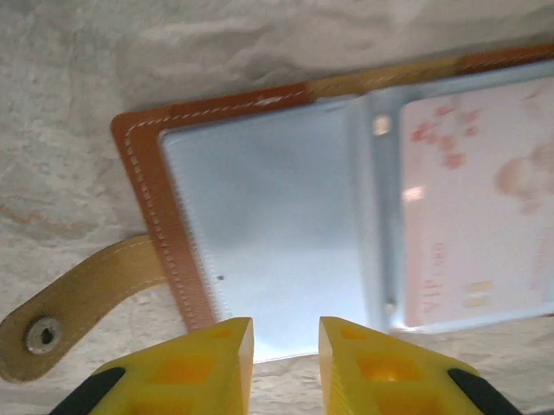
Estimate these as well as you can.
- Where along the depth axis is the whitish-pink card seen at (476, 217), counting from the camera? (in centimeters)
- It's about 11.1cm away.
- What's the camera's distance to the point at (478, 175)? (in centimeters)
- I'd say 10.5cm.
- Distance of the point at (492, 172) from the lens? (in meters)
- I'd estimate 0.104m.
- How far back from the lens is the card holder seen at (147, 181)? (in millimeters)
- Approximately 110mm.
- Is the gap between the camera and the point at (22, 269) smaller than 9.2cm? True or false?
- false
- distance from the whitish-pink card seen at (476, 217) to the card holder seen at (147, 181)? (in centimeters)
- Close to 10.8cm.
